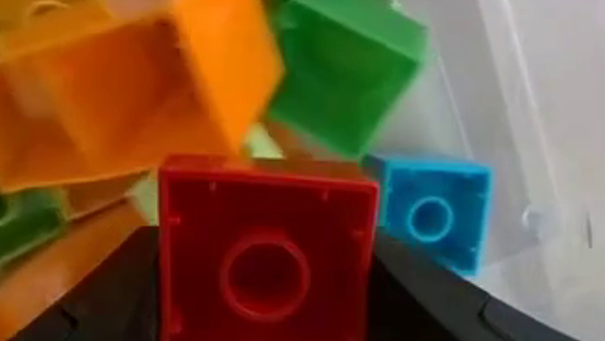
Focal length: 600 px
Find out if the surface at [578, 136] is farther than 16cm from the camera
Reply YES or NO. YES
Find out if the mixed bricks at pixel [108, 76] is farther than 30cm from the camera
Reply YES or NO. NO
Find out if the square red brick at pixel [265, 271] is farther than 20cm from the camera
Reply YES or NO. NO
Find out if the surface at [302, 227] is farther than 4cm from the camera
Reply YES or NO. YES
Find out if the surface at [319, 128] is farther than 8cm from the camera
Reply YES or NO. YES
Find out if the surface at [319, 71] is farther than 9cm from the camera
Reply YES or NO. YES
